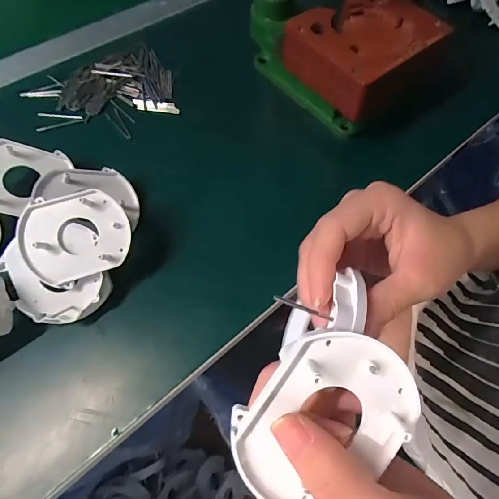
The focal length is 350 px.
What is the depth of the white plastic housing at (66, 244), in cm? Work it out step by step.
Opposite edges: (22, 254), (127, 218)
Actual size ~ 7.8 cm
Size in pixels = sqrt((127 - 22)**2 + (254 - 218)**2) = 111 px
Distance from the camera = focal length * actual size / size in pixels = 350 * 7.8 / 111 = 24.6 cm
